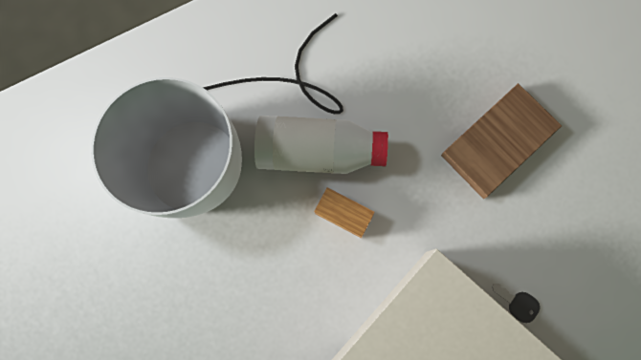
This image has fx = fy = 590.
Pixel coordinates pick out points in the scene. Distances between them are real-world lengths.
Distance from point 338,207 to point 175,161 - 15.4 centimeters
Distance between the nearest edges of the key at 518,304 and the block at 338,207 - 11.8 centimeters
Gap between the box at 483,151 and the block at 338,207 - 8.0 centimeters
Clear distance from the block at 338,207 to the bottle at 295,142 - 1.3 centimeters
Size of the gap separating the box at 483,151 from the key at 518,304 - 7.3 centimeters
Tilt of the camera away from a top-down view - 10°
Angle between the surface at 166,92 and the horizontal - 87°
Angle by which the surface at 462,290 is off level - 0°
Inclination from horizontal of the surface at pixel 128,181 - 82°
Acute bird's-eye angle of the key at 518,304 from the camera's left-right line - 37°
